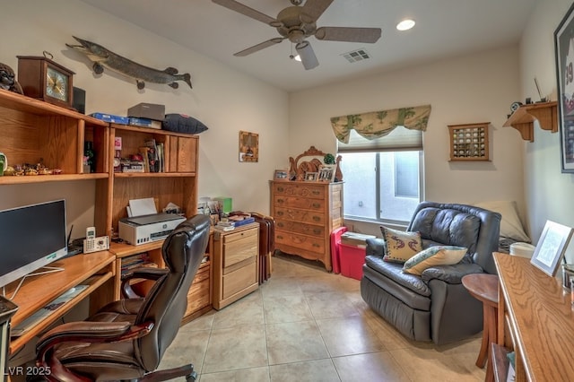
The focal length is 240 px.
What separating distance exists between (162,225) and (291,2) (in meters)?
2.13

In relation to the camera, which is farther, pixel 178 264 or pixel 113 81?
pixel 113 81

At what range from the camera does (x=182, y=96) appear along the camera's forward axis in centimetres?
273

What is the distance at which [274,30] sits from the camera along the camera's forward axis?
2441mm

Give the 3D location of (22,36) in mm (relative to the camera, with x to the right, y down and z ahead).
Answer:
(-1828, -1071, 1693)

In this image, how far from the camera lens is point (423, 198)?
3271mm

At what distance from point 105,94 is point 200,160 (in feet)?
3.58

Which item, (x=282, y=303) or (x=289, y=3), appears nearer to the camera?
(x=289, y=3)

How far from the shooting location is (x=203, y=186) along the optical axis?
300cm

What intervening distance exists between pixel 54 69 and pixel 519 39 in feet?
13.4

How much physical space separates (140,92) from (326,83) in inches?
106

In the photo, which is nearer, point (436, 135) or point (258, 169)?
point (436, 135)

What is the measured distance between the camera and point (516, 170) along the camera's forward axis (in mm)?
2709

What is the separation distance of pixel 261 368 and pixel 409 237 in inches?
69.8

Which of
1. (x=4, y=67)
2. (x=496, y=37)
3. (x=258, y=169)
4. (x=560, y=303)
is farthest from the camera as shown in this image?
(x=258, y=169)

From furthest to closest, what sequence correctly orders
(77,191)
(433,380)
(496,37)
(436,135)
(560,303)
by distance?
(436,135)
(496,37)
(77,191)
(433,380)
(560,303)

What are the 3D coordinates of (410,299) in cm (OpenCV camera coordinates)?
(99, 87, 196)

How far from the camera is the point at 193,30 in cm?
244

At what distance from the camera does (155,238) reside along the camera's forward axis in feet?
6.79

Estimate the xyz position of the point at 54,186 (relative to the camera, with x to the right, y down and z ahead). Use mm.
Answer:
(-1760, -37, 1851)

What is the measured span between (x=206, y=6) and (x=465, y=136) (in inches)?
122

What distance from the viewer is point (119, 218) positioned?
2.21m

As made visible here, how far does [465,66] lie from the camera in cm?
293
